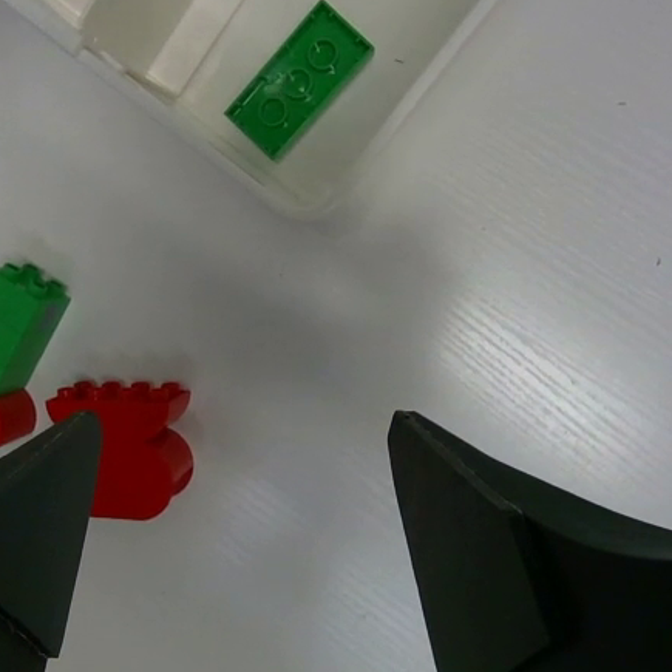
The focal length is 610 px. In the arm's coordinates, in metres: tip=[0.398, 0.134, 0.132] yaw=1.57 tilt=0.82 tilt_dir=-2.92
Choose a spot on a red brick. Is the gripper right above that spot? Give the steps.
Red brick: at (125, 444)
Where the gripper would land: (314, 365)
Error right in the picture ≈ -0.084 m
Error up in the picture ≈ -0.035 m
Picture right, in the arm's axes = (cos(yaw), sin(yaw)) = (cos(1.57), sin(1.57)) = (0.001, 1.000)
Picture up, in the arm's axes = (-sin(yaw), cos(yaw)) = (-1.000, 0.001)
Move = error right * picture right + error up * picture up = -0.084 * (0.001, 1.000) + (-0.035) * (-1.000, 0.001) = (0.035, -0.084) m
New position = tip + move = (0.398, 0.134) + (0.035, -0.084) = (0.433, 0.050) m
Distance to move = sqrt(0.035^2 + (-0.084)^2) = 0.091 m
Lined up (within 0.02 m)? 0.091 >= 0.02, so no
